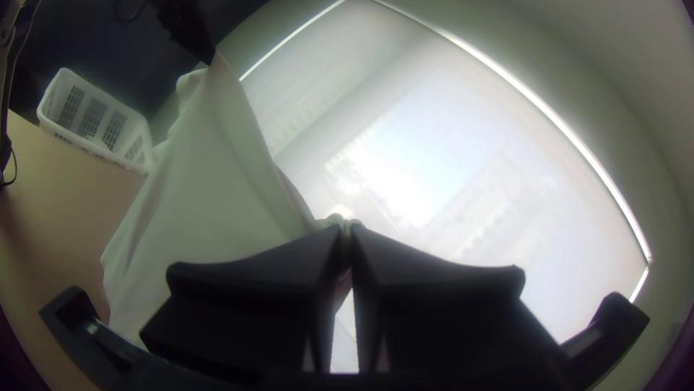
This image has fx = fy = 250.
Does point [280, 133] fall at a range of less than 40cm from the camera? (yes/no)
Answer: no
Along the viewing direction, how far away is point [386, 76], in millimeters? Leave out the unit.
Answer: 882
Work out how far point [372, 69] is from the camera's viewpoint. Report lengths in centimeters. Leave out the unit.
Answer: 90.9
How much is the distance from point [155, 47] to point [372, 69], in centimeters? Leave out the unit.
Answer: 137.3
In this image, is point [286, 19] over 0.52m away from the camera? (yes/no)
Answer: yes
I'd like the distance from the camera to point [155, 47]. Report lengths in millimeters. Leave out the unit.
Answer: 1082
